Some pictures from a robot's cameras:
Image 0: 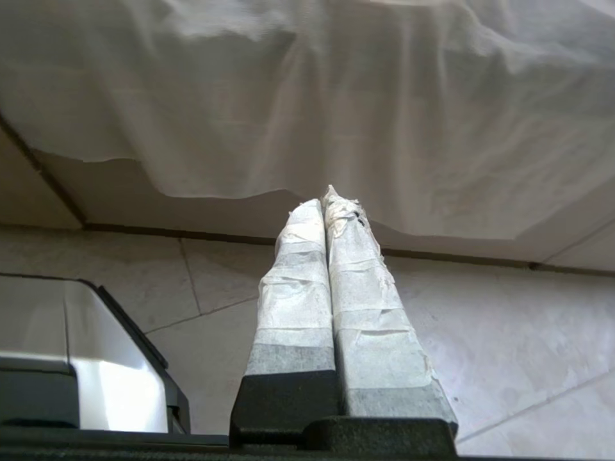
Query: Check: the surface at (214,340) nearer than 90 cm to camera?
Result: Yes.
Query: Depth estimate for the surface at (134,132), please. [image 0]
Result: 43.5 cm.
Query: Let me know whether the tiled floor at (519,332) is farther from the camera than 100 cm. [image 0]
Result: No.
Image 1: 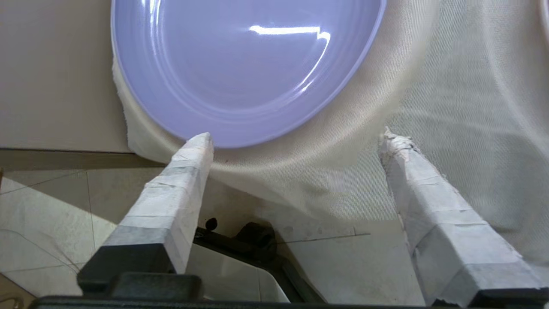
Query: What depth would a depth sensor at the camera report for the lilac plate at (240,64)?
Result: 19.5 cm.
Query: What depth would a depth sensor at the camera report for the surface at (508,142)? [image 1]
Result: 13.8 cm.
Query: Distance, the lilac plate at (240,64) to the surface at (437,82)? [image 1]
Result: 12.4 cm.
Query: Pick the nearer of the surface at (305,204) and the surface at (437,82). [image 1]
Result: The surface at (437,82).
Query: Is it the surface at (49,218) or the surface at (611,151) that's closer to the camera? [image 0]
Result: The surface at (611,151).
